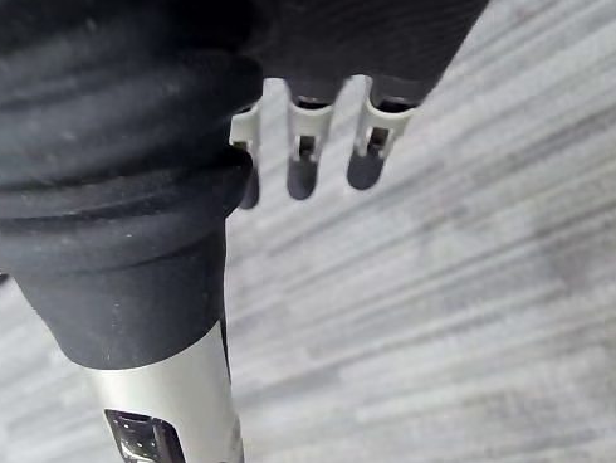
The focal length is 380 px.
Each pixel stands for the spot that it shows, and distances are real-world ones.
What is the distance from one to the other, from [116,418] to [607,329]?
0.58 m

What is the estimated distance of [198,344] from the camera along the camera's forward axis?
0.07m

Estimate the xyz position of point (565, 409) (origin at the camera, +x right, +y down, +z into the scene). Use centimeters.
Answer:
(32.4, 22.6, 49.7)

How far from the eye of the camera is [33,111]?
4.6 cm

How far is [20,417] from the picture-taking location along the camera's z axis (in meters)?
1.06

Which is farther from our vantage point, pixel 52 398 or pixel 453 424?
pixel 52 398

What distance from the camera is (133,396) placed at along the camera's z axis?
63 mm

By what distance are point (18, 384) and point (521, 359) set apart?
4.346ft

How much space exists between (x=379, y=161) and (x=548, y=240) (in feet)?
1.29

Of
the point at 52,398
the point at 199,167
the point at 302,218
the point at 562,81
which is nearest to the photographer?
the point at 199,167

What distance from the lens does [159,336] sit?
0.06m

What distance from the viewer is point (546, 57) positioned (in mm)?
521

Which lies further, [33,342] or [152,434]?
[33,342]

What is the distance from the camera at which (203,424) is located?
6.9 centimetres

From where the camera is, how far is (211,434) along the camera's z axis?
0.234 feet

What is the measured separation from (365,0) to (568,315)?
1.827ft

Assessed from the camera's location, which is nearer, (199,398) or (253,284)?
(199,398)

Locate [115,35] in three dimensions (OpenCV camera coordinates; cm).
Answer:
(-2.3, -2.3, 4.4)

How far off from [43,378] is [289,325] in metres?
0.84

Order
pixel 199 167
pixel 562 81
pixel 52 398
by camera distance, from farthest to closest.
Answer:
pixel 52 398 → pixel 562 81 → pixel 199 167

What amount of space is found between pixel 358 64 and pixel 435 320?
0.53 metres

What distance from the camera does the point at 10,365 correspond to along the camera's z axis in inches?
43.03

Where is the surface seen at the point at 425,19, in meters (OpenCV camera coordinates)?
(0.021, -0.037, 0.071)
